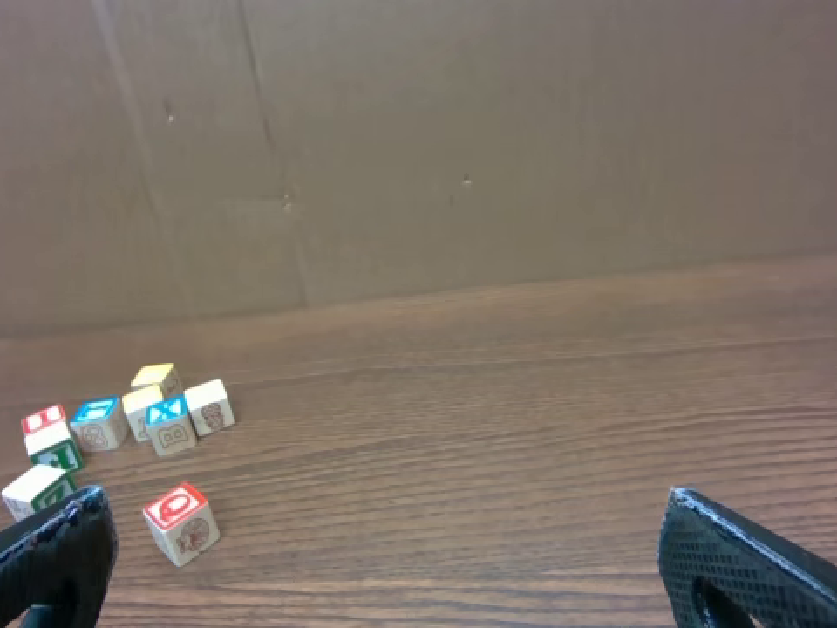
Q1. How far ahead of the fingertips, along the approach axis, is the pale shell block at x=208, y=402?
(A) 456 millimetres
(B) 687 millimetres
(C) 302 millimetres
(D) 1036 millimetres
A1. C

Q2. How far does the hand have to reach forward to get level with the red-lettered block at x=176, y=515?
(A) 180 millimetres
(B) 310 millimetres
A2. A

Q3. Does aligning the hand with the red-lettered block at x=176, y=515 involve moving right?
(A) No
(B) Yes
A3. A

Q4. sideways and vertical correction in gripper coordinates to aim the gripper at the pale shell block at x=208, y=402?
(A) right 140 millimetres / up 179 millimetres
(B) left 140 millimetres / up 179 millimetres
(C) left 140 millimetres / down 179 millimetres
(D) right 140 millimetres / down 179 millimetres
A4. C

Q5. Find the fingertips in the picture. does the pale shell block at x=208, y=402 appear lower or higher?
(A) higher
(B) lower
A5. A

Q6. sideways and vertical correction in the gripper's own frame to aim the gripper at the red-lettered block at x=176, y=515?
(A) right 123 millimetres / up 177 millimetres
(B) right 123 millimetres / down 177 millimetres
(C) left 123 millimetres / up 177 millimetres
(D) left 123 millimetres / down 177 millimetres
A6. D

